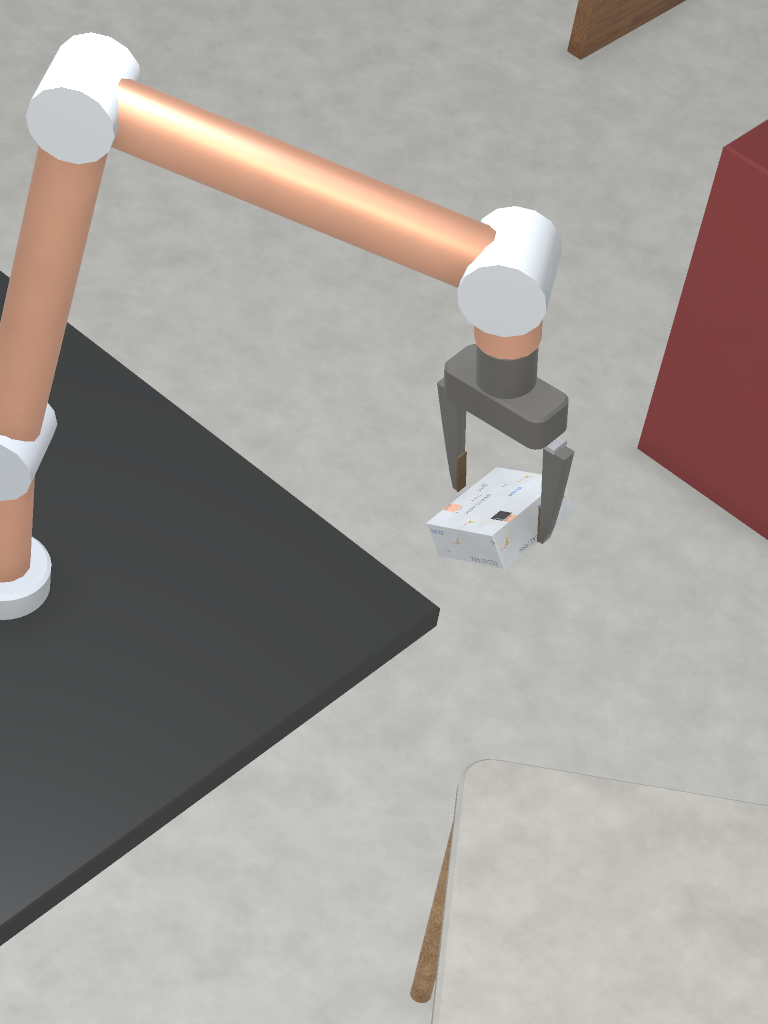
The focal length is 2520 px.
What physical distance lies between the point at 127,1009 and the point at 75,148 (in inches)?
59.63

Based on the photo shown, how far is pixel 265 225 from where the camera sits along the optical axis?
14.240 ft

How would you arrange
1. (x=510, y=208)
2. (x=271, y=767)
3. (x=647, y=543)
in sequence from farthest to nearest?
(x=647, y=543)
(x=271, y=767)
(x=510, y=208)

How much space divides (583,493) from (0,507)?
1.787 m

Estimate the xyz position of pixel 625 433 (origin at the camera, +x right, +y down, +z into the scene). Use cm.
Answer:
(39.2, -12.7, 409.1)

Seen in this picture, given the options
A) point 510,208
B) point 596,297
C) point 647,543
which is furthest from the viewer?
point 596,297

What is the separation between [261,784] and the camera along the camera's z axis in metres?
3.486

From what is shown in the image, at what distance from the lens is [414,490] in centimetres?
393.3

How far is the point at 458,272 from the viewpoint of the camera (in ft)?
6.602

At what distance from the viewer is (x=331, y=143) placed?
4.528m

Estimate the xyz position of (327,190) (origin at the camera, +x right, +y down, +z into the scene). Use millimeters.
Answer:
(-45, -255, 1999)

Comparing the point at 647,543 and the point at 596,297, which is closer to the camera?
the point at 647,543

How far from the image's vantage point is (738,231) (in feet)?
12.116

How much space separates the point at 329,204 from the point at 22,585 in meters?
0.587

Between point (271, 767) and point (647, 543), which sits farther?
point (647, 543)

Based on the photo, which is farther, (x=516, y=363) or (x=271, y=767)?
(x=271, y=767)

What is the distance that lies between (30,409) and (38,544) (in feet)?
0.768

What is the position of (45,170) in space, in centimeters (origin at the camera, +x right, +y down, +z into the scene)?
(-27.4, -27.7, 204.4)

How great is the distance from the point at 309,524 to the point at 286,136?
2.091 meters

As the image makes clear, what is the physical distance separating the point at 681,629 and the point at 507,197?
3.386ft

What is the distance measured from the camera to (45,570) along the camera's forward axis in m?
2.413

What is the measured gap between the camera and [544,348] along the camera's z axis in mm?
4212

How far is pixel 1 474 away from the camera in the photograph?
2.275 m
